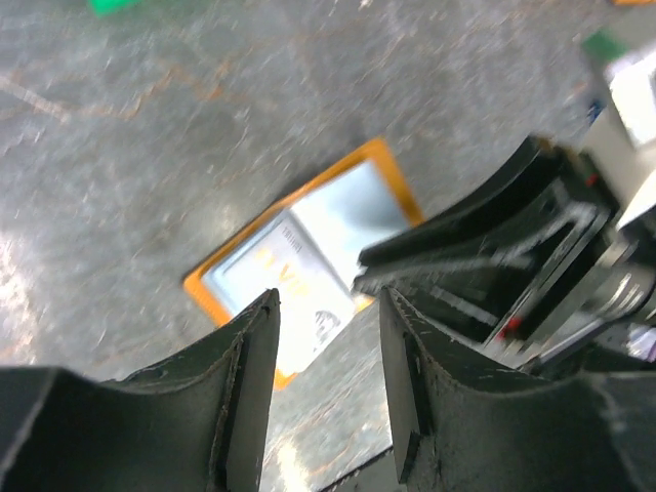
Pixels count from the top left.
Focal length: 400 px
From where the picture was taken, the spot at pixel (x=249, y=167) is about 25.6 centimetres away.
The range from the camera to the spot at pixel (x=65, y=75) is 20.3 centimetres.
The estimated distance from the spot at pixel (x=464, y=255) to the spot at pixel (x=249, y=167) is 14.3 centimetres.
The spot at pixel (x=194, y=211) is at a depth of 24.2 centimetres.
The picture puts the spot at pixel (x=464, y=255) at a depth of 19.8 centimetres.
In camera coordinates, the spot at pixel (x=241, y=375) has a depth of 8.3 centimetres.
Between the spot at pixel (x=145, y=332) and the spot at pixel (x=523, y=212), the one that comes first in depth is the spot at pixel (x=523, y=212).
